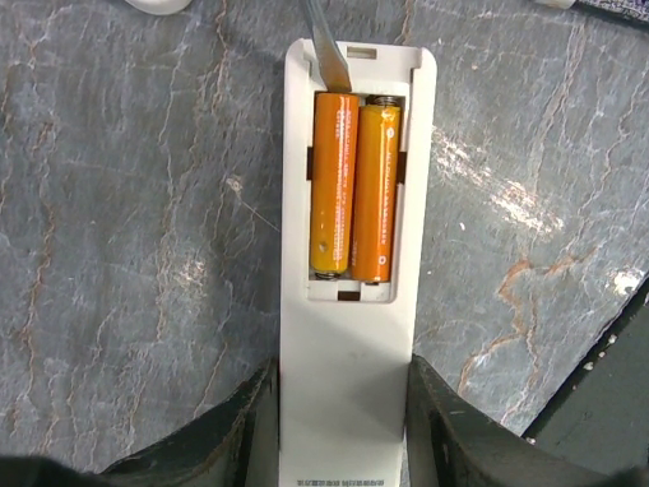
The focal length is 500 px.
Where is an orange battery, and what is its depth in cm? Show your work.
Location: (337, 109)
Endpoints: (327, 277), (337, 94)
Apparent span = √((337 - 327)² + (277 - 94)²) = 183 px
Real span ≈ 4.3 cm
Depth = focal length × real span / apparent span = 500 × 4.3 / 183 = 11.7 cm
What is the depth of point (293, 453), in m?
0.137
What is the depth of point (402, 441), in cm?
14.0
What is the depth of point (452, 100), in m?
0.138
